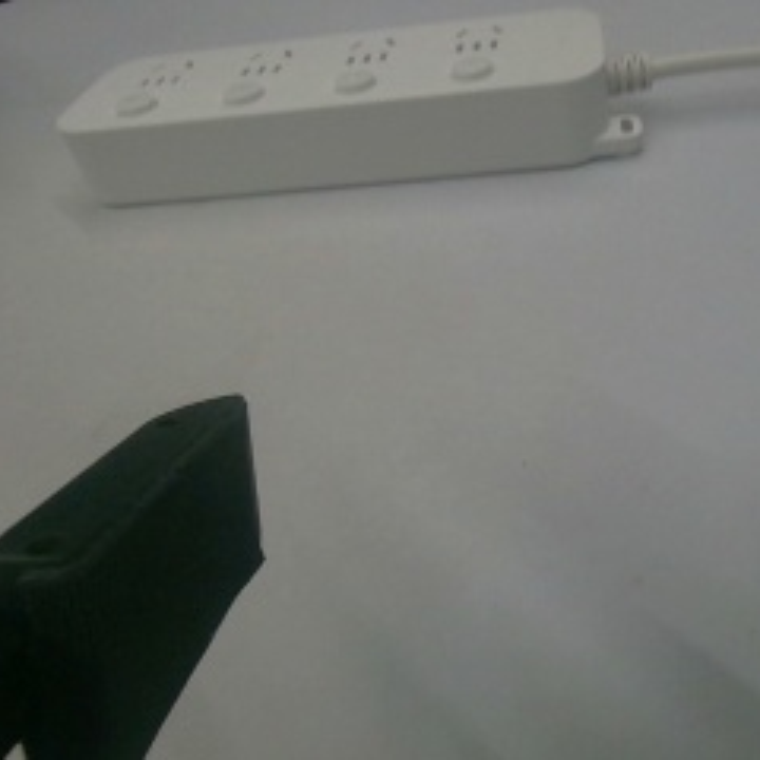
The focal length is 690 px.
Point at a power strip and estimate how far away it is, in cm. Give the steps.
Position in the image: (467, 96)
Endpoints: (67, 144), (605, 82)
Span in the image = sqrt((605 - 67)^2 + (144 - 82)^2) = 542 px
Physical span ≈ 19.3 cm
Depth = focal length * physical span / span in the image = 690 * 19.3 / 542 = 24.6 cm
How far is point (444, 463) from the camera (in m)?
0.160
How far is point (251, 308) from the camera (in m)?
0.212
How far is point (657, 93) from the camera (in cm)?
27.7
